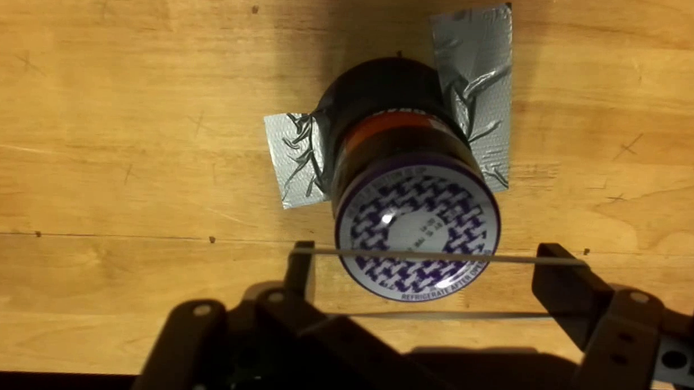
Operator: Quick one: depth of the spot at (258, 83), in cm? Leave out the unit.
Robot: 27.5
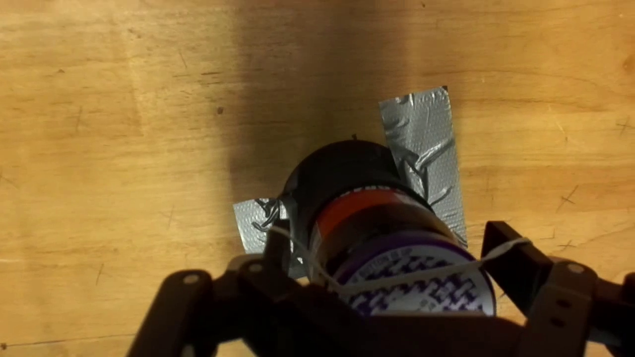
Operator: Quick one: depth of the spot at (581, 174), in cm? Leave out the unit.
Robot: 27.9
